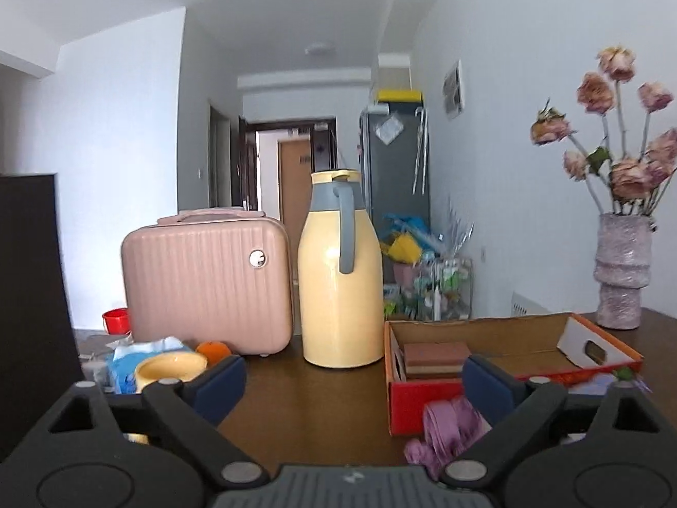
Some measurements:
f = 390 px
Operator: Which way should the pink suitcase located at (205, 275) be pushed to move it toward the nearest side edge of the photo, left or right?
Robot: Left.
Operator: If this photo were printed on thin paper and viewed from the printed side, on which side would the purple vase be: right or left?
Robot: Right.
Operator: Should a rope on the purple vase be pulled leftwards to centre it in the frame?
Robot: Yes.
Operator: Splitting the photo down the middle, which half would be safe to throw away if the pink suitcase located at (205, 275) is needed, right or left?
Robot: Right.
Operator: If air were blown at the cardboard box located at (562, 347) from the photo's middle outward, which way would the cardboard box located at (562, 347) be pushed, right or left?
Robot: Right.
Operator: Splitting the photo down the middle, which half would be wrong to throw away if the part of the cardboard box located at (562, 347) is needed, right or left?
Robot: Right.
